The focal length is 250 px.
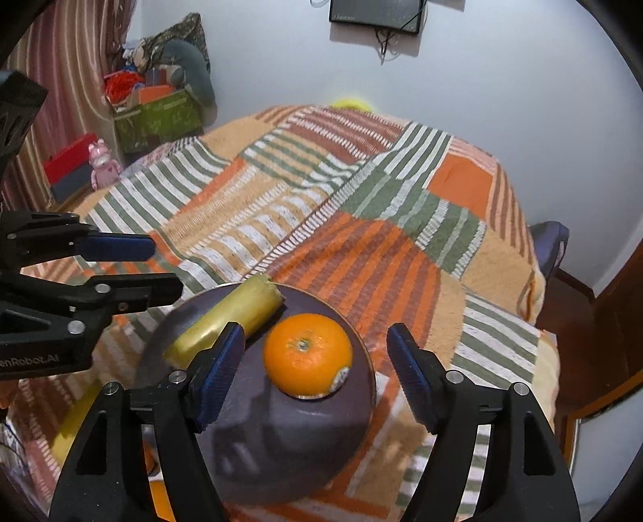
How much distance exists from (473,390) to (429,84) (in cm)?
123.0

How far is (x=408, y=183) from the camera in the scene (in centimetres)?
35.6

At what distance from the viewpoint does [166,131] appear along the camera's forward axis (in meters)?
1.090

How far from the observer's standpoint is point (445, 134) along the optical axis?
0.476 m

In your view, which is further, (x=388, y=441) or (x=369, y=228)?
(x=369, y=228)

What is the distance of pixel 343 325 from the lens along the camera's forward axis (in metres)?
0.204

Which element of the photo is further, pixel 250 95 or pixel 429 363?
pixel 250 95

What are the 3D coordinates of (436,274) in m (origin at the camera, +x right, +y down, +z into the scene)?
(0.149, 0.010, 0.279)

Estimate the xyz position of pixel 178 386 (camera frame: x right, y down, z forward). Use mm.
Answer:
(-45, 40, 66)

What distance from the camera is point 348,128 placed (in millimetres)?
430

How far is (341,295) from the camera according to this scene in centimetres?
24.0

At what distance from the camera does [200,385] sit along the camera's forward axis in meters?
0.069

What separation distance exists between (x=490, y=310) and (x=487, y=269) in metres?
0.095

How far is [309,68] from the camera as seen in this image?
0.947m

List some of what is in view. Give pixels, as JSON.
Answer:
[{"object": "dark screen", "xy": [375, 15]}, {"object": "small pink toy", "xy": [103, 162]}]

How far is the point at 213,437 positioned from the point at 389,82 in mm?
1293

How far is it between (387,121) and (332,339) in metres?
0.501

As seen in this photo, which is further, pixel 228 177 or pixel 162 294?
pixel 228 177
